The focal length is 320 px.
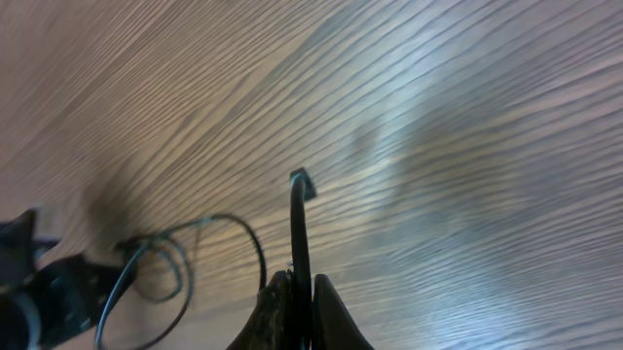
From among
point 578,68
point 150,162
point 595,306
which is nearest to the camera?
point 578,68

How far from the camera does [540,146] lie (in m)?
0.213

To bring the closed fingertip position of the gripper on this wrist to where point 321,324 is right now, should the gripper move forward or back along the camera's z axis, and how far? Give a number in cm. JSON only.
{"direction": "back", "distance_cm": 3.1}

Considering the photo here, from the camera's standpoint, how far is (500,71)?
8.39 inches

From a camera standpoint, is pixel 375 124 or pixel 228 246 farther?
pixel 228 246

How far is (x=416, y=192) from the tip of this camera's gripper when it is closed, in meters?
0.176

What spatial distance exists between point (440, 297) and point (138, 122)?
33.7 cm

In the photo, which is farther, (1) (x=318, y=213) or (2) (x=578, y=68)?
(1) (x=318, y=213)

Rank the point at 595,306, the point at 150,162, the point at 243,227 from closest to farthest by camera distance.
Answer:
the point at 595,306 < the point at 243,227 < the point at 150,162

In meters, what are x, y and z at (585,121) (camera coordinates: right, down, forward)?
(0.179, -0.034, 0.202)

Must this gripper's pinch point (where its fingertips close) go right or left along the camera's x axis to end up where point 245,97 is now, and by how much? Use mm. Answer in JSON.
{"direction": "left", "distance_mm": 56}

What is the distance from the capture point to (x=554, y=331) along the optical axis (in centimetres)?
23.2

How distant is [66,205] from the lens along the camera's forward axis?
0.403 meters

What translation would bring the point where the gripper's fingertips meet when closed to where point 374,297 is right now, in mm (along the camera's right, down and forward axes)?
(58, 74, 182)

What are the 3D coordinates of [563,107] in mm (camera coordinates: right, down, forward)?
(167, -43, 205)

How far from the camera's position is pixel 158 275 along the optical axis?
1.204ft

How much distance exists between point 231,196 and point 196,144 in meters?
0.063

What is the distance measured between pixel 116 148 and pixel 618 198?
0.446 meters

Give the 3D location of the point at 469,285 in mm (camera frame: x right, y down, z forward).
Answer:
(127, 88, 247)

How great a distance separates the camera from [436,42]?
0.732ft

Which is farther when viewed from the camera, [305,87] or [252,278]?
[252,278]

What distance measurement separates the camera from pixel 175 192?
33.4 cm

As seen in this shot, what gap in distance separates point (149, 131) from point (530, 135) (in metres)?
0.340

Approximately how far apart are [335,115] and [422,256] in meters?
0.135

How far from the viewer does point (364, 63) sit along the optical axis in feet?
0.798

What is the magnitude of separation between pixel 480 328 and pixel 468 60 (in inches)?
8.13

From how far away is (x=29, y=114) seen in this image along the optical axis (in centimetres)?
39.5
